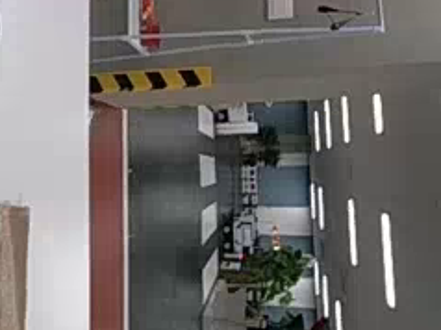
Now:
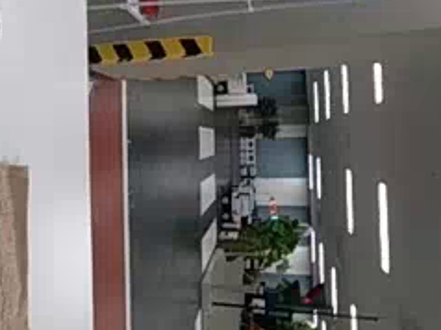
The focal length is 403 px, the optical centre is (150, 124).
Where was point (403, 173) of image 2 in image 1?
[406, 203]
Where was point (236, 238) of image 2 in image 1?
[238, 268]
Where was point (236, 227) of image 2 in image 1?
[238, 257]
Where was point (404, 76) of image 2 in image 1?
[404, 107]
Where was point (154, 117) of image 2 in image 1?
[155, 145]
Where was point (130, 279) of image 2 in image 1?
[129, 311]
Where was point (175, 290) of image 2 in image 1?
[174, 322]
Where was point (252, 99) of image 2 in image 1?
[253, 127]
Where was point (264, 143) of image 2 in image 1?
[265, 172]
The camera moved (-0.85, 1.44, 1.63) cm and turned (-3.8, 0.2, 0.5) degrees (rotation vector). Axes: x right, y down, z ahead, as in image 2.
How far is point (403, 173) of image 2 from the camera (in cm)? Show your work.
In image 1: (406, 203)
Lens distortion: small
Corrected for the turn = (406, 203) rotated by (3.8, -0.2, -0.5) degrees = (402, 173)
Parallax in x = 402 − 403 = -1 px, too small to triangulate
Depth by eye ≈ 498.4 cm
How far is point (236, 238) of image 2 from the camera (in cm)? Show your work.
In image 1: (238, 268)
Lens distortion: small
Corrected for the turn = (238, 268) rotated by (3.8, -0.2, -0.5) degrees = (236, 238)
Parallax in x = 236 − 236 = 0 px, too small to triangulate
Depth by eye ≈ 882.0 cm
